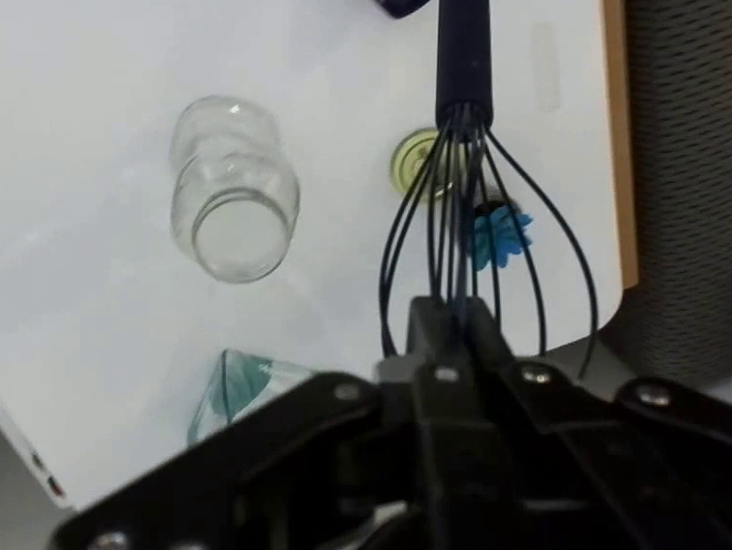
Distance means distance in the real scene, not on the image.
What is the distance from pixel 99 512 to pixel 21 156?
52.4cm

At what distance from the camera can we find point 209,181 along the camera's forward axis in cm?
43.5

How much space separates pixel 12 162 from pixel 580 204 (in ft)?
1.62

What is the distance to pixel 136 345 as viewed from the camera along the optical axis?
2.122 ft

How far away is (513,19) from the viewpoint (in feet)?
1.87

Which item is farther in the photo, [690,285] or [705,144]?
[690,285]

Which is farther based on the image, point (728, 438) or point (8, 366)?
point (8, 366)

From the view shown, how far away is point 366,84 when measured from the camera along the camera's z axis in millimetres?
571

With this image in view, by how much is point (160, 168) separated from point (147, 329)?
158mm

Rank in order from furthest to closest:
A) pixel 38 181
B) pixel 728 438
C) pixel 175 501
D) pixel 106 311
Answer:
pixel 106 311 > pixel 38 181 > pixel 728 438 > pixel 175 501

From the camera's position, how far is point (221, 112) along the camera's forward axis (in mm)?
538

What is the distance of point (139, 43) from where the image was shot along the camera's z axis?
51.9cm

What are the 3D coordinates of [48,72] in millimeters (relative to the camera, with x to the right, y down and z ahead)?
(-236, -151, 515)

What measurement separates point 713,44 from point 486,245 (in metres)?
0.32

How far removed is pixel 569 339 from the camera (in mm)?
754

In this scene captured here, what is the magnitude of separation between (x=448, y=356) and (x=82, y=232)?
1.683ft

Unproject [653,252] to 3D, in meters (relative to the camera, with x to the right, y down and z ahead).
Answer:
(0.321, -0.026, 0.815)

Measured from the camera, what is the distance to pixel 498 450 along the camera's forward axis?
0.10 metres

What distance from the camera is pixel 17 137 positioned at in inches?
21.00

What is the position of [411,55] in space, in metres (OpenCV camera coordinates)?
(0.036, -0.175, 0.567)

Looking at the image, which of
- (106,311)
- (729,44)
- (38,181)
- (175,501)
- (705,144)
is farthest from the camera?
(705,144)

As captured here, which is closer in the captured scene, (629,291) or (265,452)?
(265,452)

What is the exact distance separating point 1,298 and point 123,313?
0.10 meters
